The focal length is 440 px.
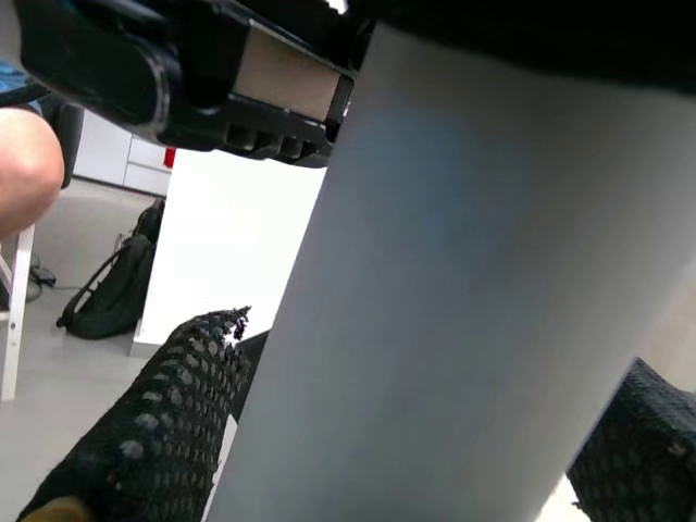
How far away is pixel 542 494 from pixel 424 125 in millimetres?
54

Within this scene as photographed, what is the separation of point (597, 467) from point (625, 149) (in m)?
0.050

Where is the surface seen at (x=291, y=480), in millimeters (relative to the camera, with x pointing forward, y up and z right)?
(66, -34, -8)

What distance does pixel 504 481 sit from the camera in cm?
6.1

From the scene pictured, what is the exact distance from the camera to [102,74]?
0.087 meters

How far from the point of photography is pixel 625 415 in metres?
0.066

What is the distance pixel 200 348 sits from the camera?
0.073m

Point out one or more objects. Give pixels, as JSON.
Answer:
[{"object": "bare limb", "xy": [27, 163]}]

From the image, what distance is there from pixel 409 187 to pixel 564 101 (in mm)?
21

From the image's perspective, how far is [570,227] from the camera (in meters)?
0.056

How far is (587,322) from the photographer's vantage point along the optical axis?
5.8 cm

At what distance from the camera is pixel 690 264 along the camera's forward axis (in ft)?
0.203

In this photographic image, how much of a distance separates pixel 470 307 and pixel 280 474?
0.127 ft

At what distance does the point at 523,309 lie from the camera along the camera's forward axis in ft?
0.188

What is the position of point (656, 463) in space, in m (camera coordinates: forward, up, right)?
(0.060, -0.028, 0.042)
